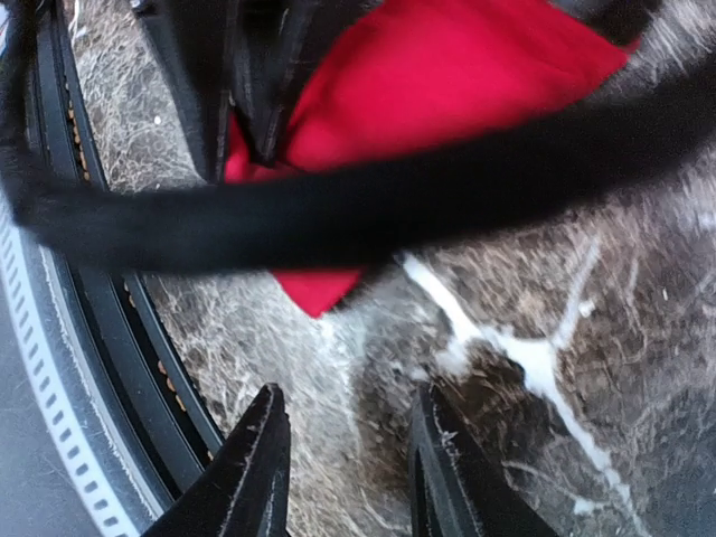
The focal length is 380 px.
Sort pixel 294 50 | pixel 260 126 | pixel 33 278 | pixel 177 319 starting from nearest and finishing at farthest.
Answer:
pixel 294 50, pixel 260 126, pixel 177 319, pixel 33 278

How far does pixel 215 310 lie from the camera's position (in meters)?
0.140

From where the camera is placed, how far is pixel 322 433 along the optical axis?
0.125 metres

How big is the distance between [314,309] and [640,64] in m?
0.151

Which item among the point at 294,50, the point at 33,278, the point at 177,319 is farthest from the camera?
the point at 33,278

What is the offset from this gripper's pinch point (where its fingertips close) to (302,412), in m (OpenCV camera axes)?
(-0.017, 0.020, 0.047)

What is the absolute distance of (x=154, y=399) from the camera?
5.78 inches

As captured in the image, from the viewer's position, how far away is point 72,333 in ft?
0.532

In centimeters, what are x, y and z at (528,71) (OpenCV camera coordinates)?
(6.2, -6.7, 10.8)

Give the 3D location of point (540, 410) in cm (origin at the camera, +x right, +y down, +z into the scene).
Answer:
(6.1, 4.4, 10.5)

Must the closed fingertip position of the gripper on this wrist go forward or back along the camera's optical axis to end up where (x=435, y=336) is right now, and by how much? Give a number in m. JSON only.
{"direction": "forward", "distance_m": 0.036}

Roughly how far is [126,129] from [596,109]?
20.5cm

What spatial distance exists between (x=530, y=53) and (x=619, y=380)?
11.4 centimetres

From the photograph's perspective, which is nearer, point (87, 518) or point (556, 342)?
point (556, 342)

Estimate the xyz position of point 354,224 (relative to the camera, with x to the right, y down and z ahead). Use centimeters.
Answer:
(0.2, -1.5, 12.4)

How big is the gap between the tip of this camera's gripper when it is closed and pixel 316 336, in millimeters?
49

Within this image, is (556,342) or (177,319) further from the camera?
(177,319)

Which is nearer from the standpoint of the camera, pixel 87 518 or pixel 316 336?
pixel 316 336

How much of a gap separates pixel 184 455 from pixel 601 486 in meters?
0.163

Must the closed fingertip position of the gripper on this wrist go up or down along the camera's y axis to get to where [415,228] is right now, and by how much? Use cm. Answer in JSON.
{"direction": "up", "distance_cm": 4.3}

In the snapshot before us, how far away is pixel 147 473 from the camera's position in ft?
0.480

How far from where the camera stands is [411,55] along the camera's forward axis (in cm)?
12.0

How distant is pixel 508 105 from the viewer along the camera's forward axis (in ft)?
0.366

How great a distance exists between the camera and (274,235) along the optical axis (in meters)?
0.130

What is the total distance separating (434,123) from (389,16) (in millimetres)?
49

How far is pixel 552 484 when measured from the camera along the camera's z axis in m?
0.102

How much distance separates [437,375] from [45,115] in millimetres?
286
